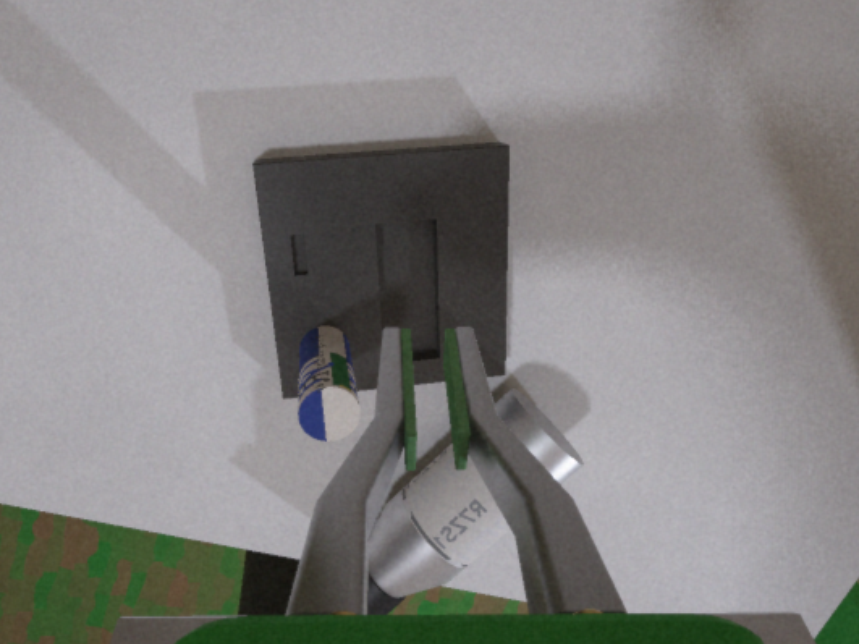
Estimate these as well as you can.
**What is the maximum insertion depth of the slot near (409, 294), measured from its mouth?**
0.8 cm.

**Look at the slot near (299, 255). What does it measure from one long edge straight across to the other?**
0.5 cm.

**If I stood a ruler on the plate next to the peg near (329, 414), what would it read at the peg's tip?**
5.2 cm.

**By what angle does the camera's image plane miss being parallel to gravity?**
65°.

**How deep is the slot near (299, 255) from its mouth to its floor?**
0.3 cm.

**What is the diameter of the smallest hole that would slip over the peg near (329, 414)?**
2.1 cm.

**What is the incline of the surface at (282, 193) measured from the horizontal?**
0°.

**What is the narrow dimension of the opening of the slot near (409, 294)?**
2.4 cm.

